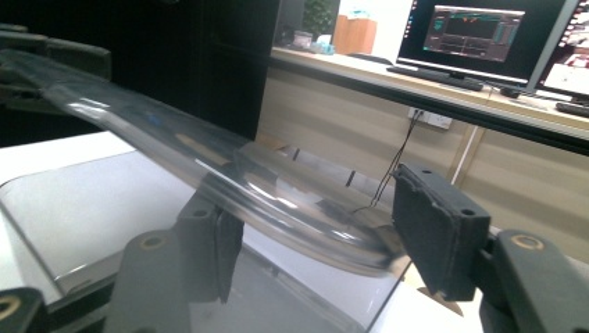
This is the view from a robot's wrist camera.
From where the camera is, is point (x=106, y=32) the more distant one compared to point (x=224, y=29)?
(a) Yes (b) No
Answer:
(b) No
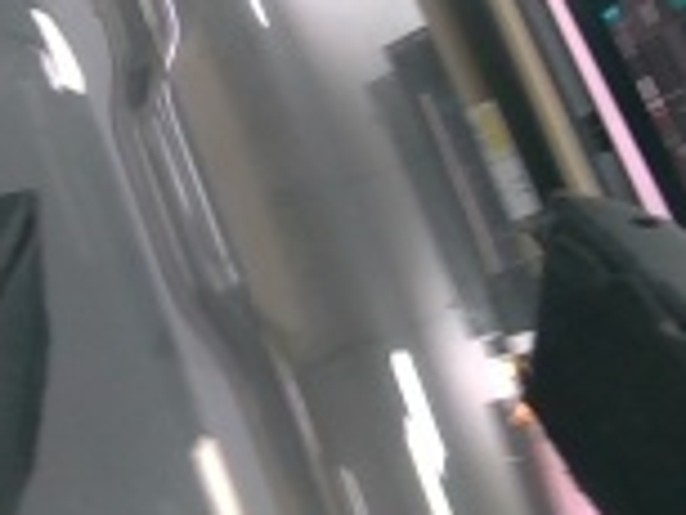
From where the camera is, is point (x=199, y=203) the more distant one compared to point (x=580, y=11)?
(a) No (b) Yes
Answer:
(a) No
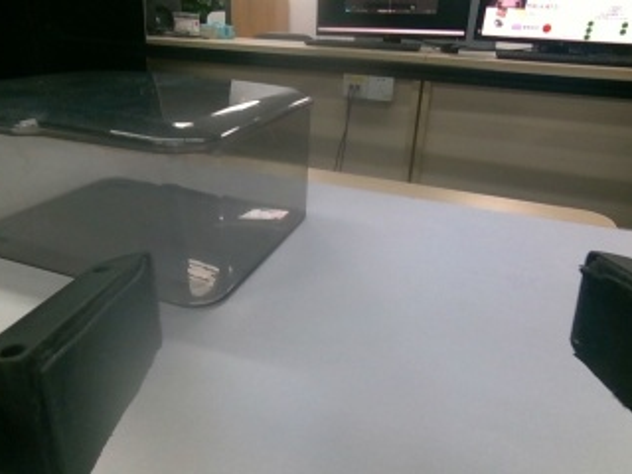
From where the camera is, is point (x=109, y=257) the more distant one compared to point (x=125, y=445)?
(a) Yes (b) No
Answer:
(a) Yes
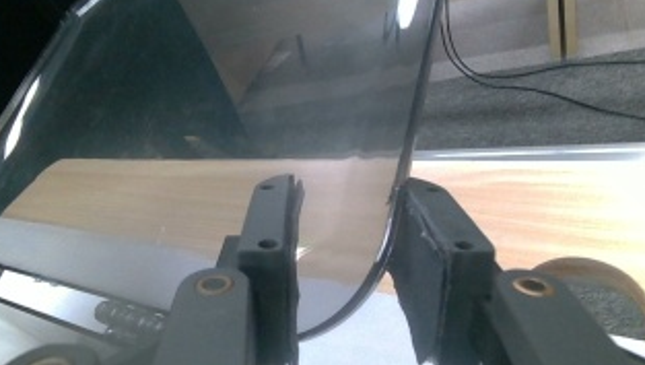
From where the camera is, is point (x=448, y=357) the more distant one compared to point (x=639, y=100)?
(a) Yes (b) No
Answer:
(b) No
